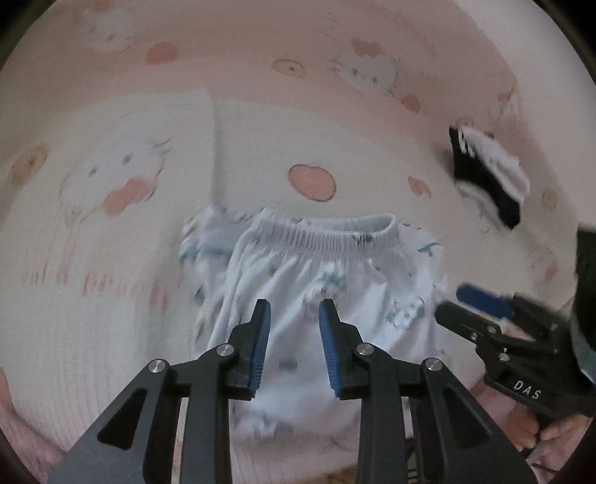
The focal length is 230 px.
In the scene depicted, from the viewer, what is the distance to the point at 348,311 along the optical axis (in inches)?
6.05

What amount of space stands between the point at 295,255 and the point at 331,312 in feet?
0.204

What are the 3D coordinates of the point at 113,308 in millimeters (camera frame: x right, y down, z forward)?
(-145, 47, 134)

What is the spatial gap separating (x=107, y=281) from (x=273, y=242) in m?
0.144

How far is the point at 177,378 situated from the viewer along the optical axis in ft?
0.216

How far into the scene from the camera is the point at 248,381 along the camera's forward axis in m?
0.068

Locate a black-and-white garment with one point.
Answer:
[488, 175]

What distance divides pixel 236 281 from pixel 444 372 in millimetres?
129

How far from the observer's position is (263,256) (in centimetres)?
15.8

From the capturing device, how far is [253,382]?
0.069 meters

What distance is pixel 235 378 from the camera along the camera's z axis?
6.8 centimetres

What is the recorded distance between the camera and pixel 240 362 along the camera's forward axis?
0.075 m

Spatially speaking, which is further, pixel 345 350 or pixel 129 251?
pixel 129 251

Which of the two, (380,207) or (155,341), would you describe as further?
(380,207)

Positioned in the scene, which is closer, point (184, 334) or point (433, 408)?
point (433, 408)

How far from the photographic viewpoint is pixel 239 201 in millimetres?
203

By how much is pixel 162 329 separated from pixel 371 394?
148mm

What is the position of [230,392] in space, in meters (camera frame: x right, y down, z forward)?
(-0.023, 0.049, 0.065)
